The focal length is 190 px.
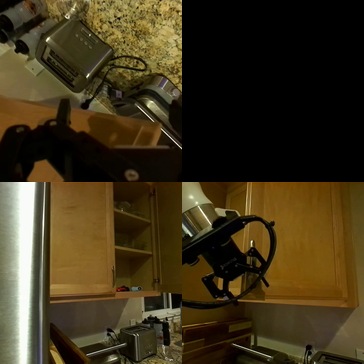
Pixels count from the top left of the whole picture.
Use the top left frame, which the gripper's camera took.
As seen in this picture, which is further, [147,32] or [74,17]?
[74,17]

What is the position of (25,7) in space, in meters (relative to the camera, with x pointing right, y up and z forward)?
(-0.270, 0.342, 0.758)

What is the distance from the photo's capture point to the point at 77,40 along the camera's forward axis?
0.72 m

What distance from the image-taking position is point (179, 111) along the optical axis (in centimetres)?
14.6

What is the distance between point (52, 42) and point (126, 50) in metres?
0.30

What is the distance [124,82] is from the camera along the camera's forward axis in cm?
90.9

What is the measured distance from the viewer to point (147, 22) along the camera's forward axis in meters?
0.64

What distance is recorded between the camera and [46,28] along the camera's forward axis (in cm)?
82.8

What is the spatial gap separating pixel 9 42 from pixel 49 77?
0.23m

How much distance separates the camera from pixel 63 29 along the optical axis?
717 millimetres

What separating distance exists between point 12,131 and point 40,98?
0.75 meters

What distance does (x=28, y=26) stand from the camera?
2.658 ft

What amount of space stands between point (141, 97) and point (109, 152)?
67.1cm

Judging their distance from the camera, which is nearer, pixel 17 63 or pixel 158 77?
pixel 158 77

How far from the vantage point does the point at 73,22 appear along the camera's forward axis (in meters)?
0.75

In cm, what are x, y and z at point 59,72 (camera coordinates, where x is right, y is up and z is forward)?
(-13.7, 8.1, 79.3)

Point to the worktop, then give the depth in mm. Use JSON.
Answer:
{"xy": [163, 37], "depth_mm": 648}

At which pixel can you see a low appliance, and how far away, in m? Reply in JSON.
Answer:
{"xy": [162, 86], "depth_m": 0.724}

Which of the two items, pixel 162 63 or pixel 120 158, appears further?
pixel 162 63
